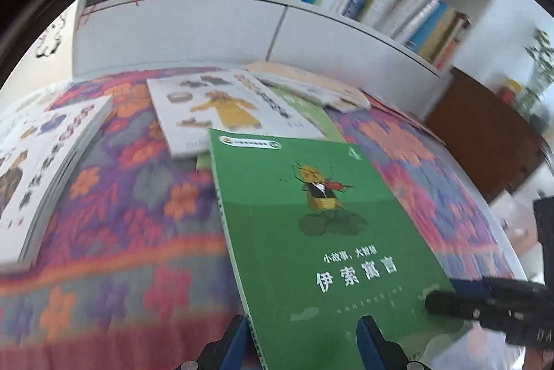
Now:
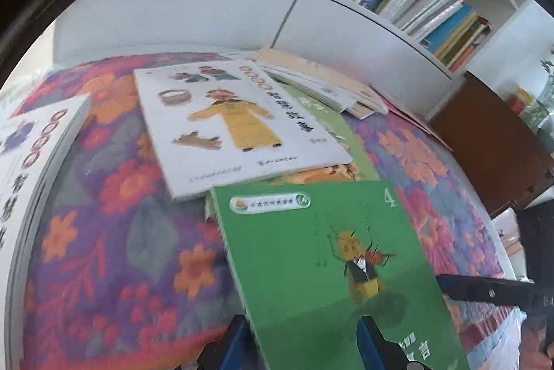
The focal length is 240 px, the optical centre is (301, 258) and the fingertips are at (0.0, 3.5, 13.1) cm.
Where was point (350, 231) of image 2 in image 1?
[312, 166]
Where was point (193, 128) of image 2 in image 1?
[192, 116]
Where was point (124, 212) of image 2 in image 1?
[135, 168]
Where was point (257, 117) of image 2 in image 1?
[244, 108]
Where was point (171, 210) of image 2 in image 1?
[171, 167]
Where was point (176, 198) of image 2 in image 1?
[174, 155]
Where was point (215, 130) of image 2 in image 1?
[209, 117]
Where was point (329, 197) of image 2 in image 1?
[297, 147]
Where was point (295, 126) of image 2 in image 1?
[275, 114]
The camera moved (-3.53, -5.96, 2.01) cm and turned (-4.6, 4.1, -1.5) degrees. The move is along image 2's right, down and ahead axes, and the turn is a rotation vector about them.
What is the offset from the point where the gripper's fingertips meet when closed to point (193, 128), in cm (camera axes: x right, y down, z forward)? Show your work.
In image 1: (192, 116)
Lens distortion: too large to triangulate
Depth ~ 15.2 cm
Right of the camera ~ -8.3 cm
Down from the camera ~ -10.0 cm
Offset = (right, down, depth) - fingertips = (-8.3, -10.0, 15.2) - (0.0, 3.5, 13.1) = (-8.3, -13.5, 2.1) cm
Between the fingers? no
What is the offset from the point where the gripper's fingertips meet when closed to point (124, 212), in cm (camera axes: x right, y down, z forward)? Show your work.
In image 1: (135, 168)
Lens distortion: too large to triangulate
Depth ~ 11.1 cm
Right of the camera ~ -10.4 cm
Down from the camera ~ -2.7 cm
Offset = (right, down, depth) - fingertips = (-10.4, -2.7, 11.1) - (0.0, 3.5, 13.1) = (-10.4, -6.2, -2.0) cm
Between the fingers? no
